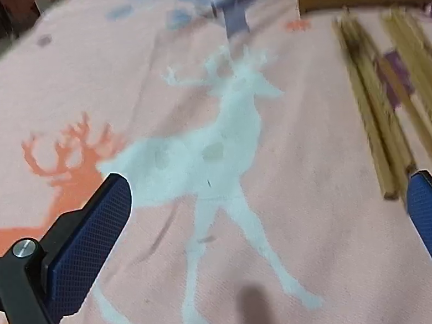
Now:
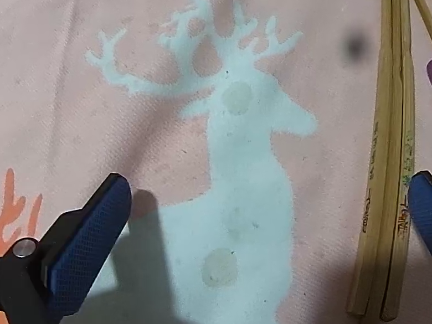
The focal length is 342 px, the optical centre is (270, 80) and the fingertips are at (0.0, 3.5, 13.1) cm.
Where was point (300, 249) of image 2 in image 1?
[261, 148]
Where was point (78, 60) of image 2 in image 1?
[154, 78]
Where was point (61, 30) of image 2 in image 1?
[143, 65]
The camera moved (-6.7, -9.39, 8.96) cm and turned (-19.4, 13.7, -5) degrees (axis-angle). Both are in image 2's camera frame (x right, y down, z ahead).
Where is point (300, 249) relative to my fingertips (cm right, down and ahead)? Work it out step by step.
In image 1: (261, 148)
Lens distortion: noticeable, but triangulation still works here
Without the rotation = (261, 148) rotated by (19.4, -13.7, 5) degrees = (176, 26)
Shift in y = 26 - 249 = -223 px
Pixels from centre = 26 - 80 = -54 px
Depth = (focal length × move down - pixels from centre × move ahead) / shift = (342 × (-9.39) - (-54) × 8.96) / (-223) = (-3211.38 - (-483.84)) / (-223) = -2727.54 / (-223) = 12.2 cm
Right of the camera ≈ 1.2 cm
Down from the camera ≈ 6.7 cm
From the fingertips = (right, down, depth) - fingertips = (1.2, 6.7, 12.2) - (0.0, 3.5, 13.1) = (1.2, 3.2, -0.9) cm
Would closing now pinch that exact spot? no
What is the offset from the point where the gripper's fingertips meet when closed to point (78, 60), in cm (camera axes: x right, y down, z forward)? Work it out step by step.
In image 1: (154, 78)
Lens distortion: noticeable, but triangulation still works here
Without the rotation = (154, 78) rotated by (19.4, -13.7, 5) degrees = (45, -68)
Shift in y = -68 - 60 = -128 px
Pixels from centre = -68 - 80 = -148 px
Depth = (focal length × move down - pixels from centre × move ahead) / shift = (342 × (-9.39) - (-148) × 8.96) / (-128) = (-3211.38 - (-1326.08)) / (-128) = -1885.3 / (-128) = 14.7 cm
Right of the camera ≈ -9.3 cm
Down from the camera ≈ -1.0 cm
From the fingertips = (right, down, depth) - fingertips = (-9.3, -1.0, 14.7) - (0.0, 3.5, 13.1) = (-9.3, -4.5, 1.6) cm
Would closing now pinch that exact spot? no
